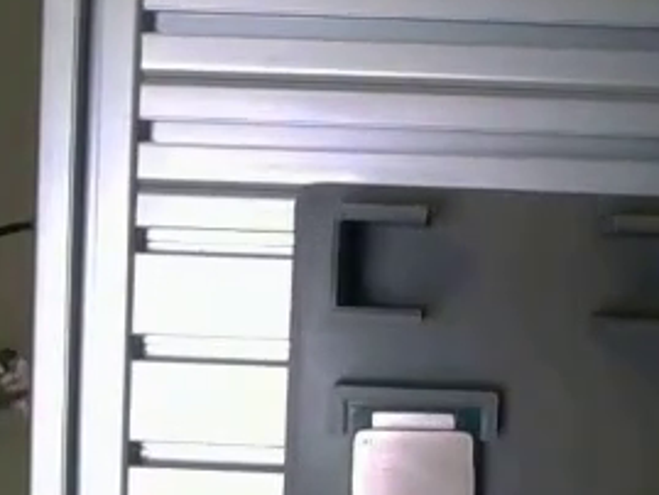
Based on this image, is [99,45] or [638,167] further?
[99,45]

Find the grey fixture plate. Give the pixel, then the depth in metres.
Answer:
[598,439], 0.339 metres

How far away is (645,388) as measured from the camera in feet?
1.107

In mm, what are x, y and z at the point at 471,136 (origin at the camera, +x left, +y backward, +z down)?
(-52, -353, -40)

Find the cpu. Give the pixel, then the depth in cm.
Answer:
(417, 483), 32.9 cm

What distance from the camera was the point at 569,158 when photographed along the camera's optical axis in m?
0.349

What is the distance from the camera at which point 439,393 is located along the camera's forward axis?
1.091 feet

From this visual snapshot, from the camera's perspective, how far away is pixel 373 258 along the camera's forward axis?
34.8cm

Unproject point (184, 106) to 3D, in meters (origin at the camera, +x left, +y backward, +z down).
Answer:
(0.052, -0.362, -0.051)

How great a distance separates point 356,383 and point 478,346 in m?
0.046

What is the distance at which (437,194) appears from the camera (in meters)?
0.348

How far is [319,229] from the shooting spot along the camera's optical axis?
350 millimetres

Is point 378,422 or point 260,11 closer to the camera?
point 378,422

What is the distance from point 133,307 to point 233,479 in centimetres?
7.3

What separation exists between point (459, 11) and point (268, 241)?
0.109 m

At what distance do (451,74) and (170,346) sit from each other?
0.471ft

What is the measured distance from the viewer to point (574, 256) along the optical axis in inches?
13.44

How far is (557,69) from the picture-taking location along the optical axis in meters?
0.350

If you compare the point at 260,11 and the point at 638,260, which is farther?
the point at 260,11
